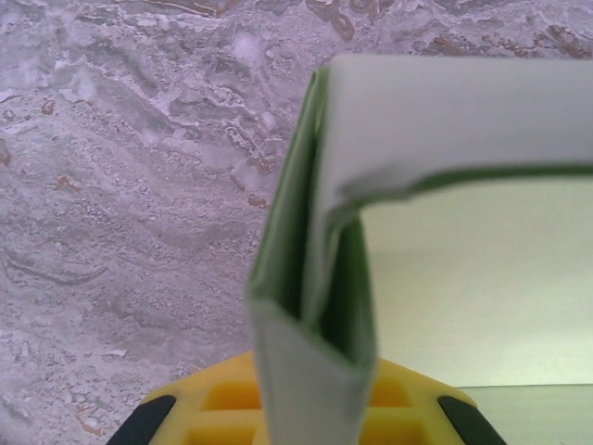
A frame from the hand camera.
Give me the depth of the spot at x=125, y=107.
About 0.194 m.
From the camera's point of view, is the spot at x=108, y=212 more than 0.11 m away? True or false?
true
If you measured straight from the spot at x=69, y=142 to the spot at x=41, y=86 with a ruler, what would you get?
Approximately 0.040 m.
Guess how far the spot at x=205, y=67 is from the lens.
It's about 0.200 m away.
